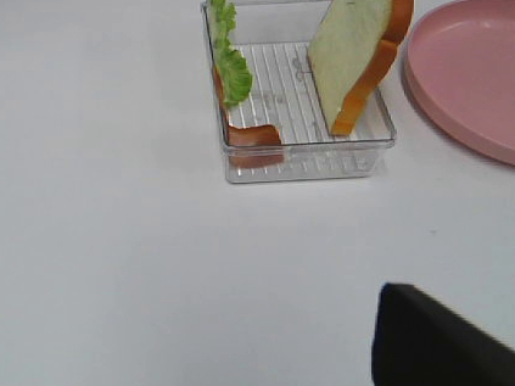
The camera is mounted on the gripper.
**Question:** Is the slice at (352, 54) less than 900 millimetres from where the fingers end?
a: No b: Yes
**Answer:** b: Yes

